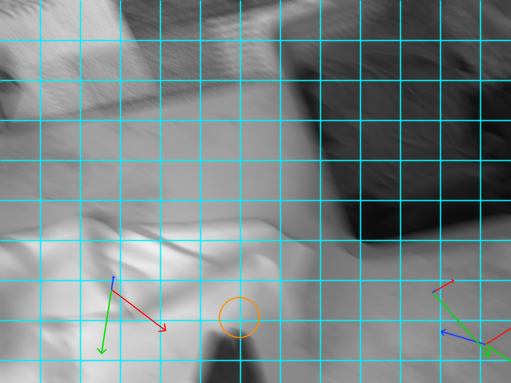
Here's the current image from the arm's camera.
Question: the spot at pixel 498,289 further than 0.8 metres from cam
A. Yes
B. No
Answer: B

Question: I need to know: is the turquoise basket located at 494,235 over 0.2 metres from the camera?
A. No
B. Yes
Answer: B

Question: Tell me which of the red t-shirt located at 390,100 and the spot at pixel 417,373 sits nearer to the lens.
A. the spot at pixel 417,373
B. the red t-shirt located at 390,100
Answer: A

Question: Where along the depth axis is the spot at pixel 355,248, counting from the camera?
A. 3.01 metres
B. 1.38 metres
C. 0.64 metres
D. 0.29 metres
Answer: D

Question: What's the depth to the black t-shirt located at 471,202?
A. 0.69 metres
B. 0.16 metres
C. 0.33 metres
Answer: C

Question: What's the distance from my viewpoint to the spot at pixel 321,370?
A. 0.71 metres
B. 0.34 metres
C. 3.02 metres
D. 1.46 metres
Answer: B

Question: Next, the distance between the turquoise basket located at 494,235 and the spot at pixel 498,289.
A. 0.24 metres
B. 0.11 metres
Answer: B

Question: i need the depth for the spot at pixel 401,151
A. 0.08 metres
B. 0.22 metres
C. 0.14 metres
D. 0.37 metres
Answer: D

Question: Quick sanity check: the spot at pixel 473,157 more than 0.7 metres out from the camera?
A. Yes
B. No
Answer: B

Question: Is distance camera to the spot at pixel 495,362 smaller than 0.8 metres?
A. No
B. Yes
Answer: B

